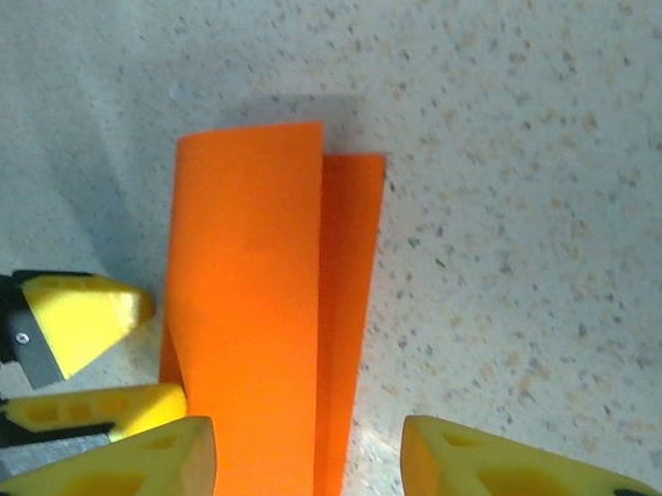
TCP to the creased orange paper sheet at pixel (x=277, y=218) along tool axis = 10cm
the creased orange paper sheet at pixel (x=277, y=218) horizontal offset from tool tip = 1cm left
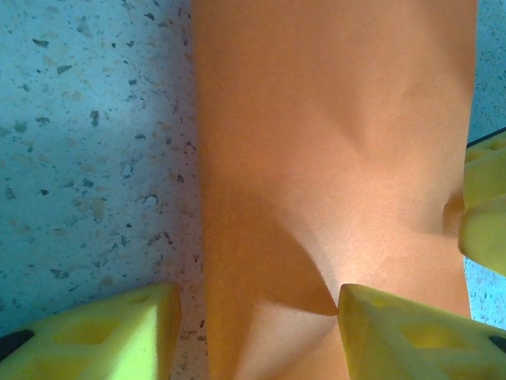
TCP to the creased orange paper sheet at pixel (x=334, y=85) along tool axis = 5cm
